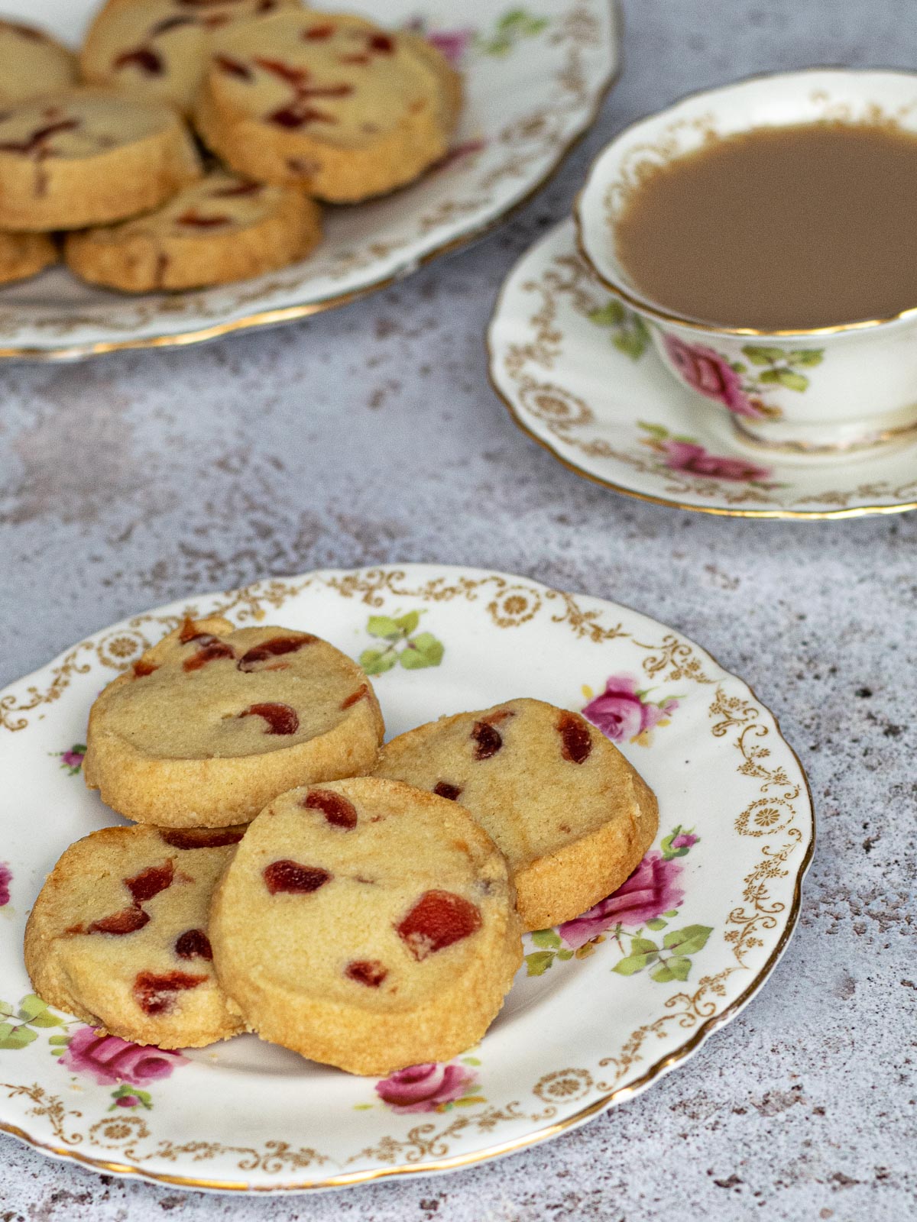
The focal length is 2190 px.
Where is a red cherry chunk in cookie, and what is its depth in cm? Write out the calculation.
Pixel: (438, 922)
Opposite edges: (401, 939), (474, 906)
Size in the image = sqrt((474 - 401)**2 + (939 - 906)**2) = 80 px
Real size ~ 1.5 cm
Distance = focal length * real size / size in the image = 2190 * 1.5 / 80 = 41.1 cm
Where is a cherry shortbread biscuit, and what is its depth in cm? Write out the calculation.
Pixel: (367, 926)
Opposite edges: (220, 883), (516, 968)
Size in the image = sqrt((516 - 220)**2 + (968 - 883)**2) = 308 px
Real size ~ 5.8 cm
Distance = focal length * real size / size in the image = 2190 * 5.8 / 308 = 41.2 cm
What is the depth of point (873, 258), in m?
0.527
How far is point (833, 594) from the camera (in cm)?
53.5
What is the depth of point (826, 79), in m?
0.589
